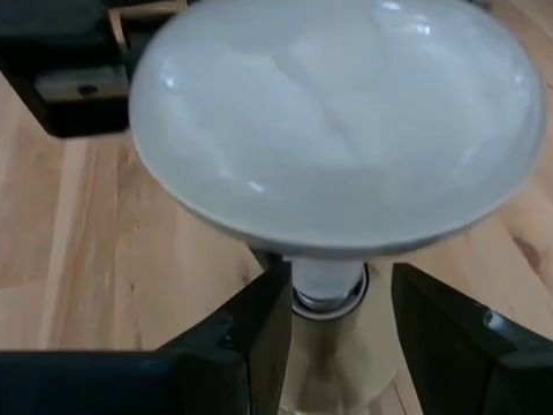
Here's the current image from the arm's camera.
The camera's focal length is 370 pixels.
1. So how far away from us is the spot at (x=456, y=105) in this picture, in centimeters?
9.1 cm
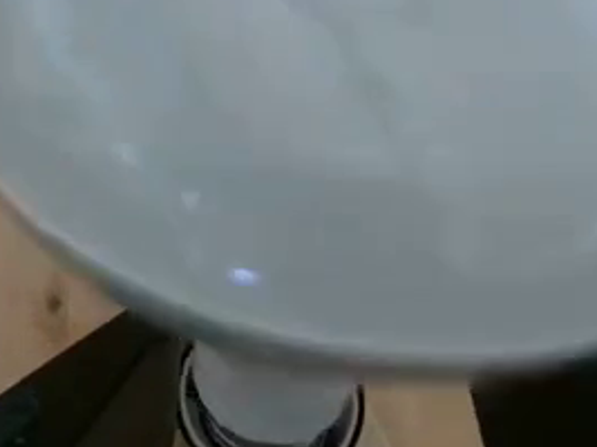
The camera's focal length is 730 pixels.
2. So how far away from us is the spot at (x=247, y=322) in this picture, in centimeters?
6.3 cm
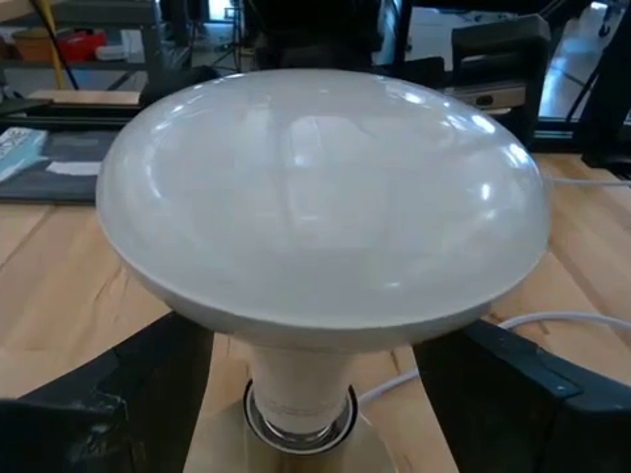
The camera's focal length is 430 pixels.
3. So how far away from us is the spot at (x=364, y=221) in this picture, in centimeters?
6.9 cm
